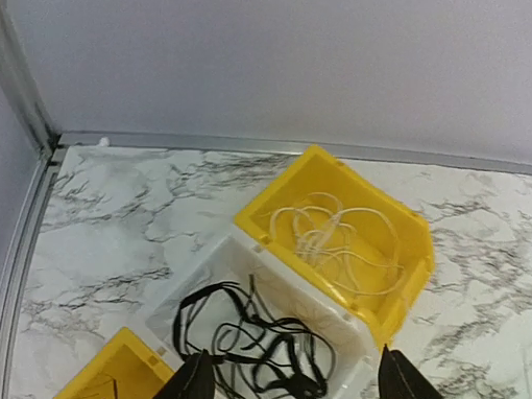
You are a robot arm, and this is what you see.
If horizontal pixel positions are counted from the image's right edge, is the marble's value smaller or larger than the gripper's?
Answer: smaller
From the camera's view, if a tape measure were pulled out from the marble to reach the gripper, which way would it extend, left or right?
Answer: left
